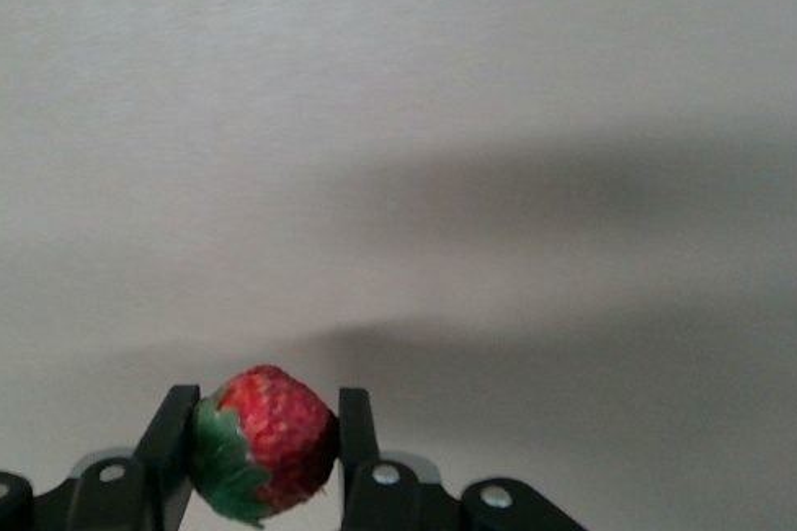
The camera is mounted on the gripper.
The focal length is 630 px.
To pick up the small red strawberry, how wide is it across (cm)? Round it. Number only.
3

